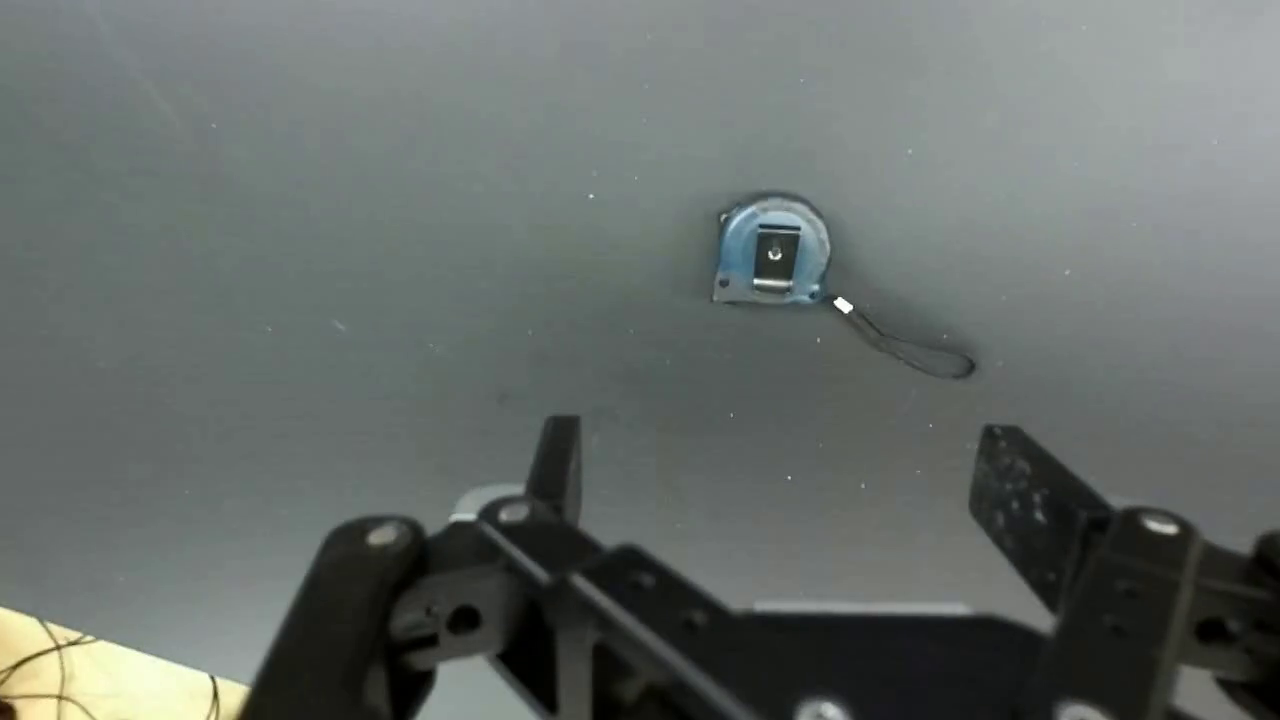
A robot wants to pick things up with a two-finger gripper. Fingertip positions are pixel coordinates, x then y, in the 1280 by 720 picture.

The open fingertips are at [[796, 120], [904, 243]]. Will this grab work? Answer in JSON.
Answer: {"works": false, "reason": "misses"}

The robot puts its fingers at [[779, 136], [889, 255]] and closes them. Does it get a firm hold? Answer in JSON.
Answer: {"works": false, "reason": "slips"}

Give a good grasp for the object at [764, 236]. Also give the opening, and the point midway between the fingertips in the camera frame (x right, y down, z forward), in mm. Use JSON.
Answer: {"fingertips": [[701, 244], [846, 244]], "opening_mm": 80, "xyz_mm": [72, -67, 413]}

